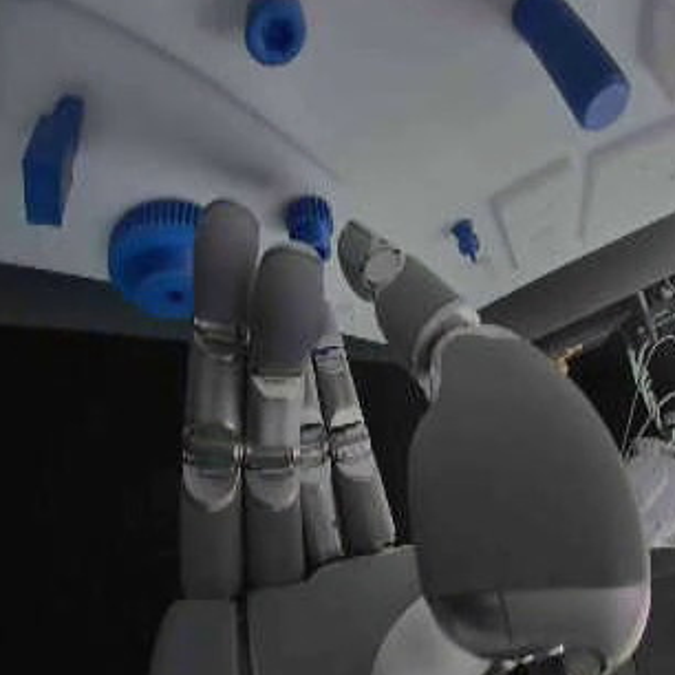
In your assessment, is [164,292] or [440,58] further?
[164,292]

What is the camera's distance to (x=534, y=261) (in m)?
0.228

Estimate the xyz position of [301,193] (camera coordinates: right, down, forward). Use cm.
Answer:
(-1.8, -5.2, 13.0)

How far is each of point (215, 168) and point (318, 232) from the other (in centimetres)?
4.8

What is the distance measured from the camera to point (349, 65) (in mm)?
84

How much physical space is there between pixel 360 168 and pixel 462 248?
82 mm

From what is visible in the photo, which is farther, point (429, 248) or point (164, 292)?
point (429, 248)

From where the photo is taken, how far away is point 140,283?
115mm

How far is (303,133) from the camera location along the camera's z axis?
0.343ft

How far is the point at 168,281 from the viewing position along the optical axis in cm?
12.0

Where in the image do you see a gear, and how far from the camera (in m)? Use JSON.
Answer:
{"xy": [157, 256], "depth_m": 0.116}

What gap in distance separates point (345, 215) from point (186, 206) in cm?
7.5

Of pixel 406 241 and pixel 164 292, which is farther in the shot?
pixel 406 241

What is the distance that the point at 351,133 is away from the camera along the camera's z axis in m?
0.108

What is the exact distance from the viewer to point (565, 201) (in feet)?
0.513

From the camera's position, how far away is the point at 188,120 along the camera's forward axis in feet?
0.288

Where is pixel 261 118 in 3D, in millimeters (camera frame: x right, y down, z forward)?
(-29, -62, 96)
